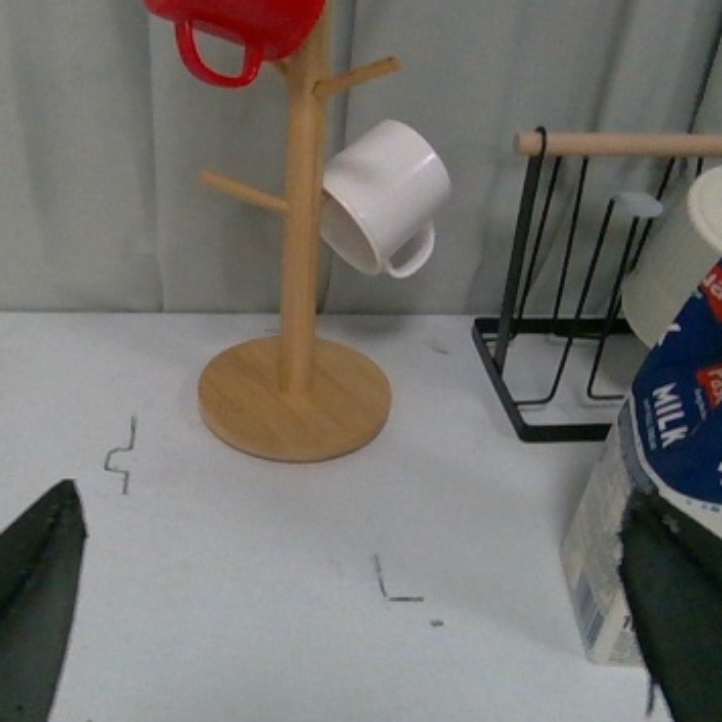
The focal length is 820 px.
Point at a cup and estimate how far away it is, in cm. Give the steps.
Position in the image: (387, 185)
Endpoints: (361, 270), (404, 125)
Span in pixels = sqrt((404 - 361)**2 + (270 - 125)**2) = 151 px
Physical span ~ 9.0 cm
Depth = focal length * physical span / span in pixels = 820 * 9.0 / 151 = 48.9 cm
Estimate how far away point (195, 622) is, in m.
0.39
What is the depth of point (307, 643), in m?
0.39
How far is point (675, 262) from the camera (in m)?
0.45
